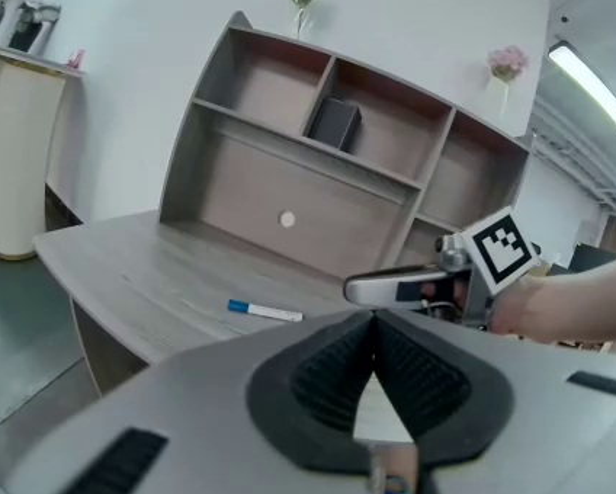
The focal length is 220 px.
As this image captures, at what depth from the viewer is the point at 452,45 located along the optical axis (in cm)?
32.1

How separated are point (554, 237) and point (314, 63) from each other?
4120 mm

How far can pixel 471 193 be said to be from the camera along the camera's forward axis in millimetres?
413

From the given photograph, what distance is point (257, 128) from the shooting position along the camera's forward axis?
460 millimetres

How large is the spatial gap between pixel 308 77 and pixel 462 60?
396 mm

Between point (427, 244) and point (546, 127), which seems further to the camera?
point (546, 127)

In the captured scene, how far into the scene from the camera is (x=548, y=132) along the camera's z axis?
55.03 inches

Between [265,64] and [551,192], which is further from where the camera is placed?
[551,192]

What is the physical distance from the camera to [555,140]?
140.7 centimetres

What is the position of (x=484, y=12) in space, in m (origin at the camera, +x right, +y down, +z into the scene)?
(0.441, -0.639, 0.255)

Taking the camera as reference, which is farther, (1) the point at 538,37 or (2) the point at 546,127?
(2) the point at 546,127

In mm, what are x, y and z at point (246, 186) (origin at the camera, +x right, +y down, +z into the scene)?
(-152, -140, 527)

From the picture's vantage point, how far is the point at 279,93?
17.38 inches

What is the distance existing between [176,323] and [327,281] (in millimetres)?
320

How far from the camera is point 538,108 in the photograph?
1099mm

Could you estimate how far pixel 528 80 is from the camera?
11.37 inches

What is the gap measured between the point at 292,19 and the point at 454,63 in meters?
0.433

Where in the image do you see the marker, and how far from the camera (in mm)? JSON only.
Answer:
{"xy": [263, 313], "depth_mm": 350}
